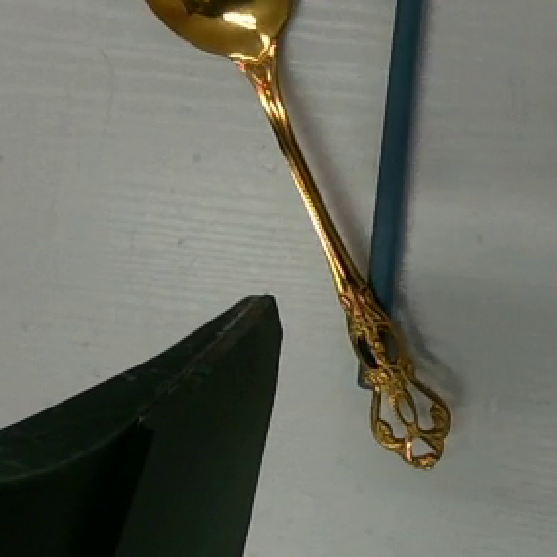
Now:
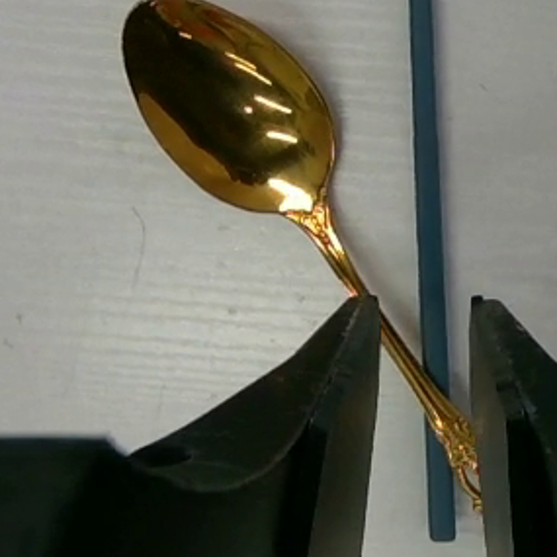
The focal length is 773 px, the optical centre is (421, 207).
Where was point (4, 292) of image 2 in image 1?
out of view
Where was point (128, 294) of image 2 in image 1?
[99, 137]
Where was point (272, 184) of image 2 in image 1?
[226, 18]
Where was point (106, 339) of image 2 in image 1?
[80, 181]
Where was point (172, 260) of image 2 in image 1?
[140, 105]
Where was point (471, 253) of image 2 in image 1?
[426, 104]
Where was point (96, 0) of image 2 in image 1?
out of view
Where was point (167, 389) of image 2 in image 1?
[137, 234]
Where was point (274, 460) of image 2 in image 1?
on the gripper
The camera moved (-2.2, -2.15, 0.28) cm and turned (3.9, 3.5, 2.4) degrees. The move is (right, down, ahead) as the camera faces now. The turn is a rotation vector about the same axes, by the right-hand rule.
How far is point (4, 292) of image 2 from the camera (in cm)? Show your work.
In image 1: out of view, so can't triangulate
Estimated depth ≈ 18.5 cm
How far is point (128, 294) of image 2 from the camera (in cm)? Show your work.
In image 1: (99, 137)
Lens distortion: small
Without the rotation = (99, 137) rotated by (-3.9, -3.5, -2.4) degrees = (42, 203)
Parallax in y = 203 − 294 = -91 px
Pixels from centre = 203 − 207 = -4 px
Depth = (focal length × move down − pixels from centre × move ahead) / parallax = (773 × (-2.15) − (-4) × 0.28) / (-91) = (-1661.95 − (-1.12)) / (-91) = -1660.83 / (-91) = 18.3 cm
